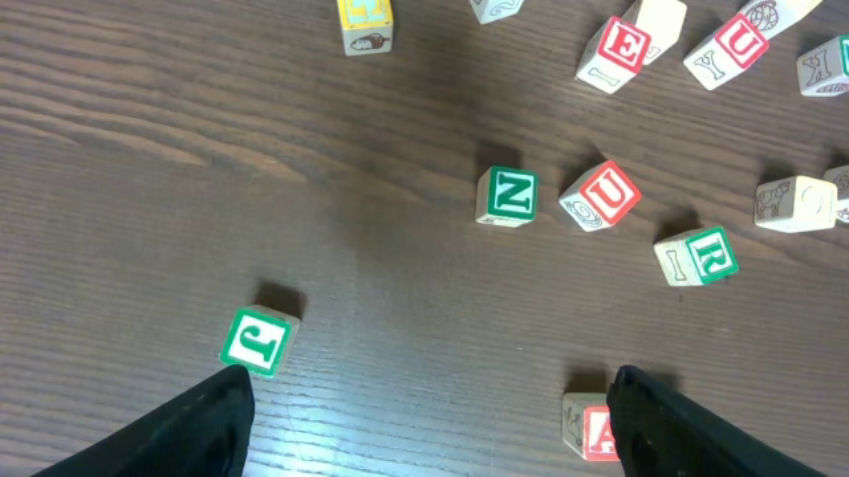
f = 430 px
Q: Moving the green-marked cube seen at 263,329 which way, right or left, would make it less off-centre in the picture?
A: Right.
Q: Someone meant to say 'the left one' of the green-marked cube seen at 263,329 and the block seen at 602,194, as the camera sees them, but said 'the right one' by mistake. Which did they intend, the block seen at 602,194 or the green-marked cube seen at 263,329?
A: The green-marked cube.
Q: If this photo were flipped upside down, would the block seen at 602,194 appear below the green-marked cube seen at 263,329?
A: Yes.
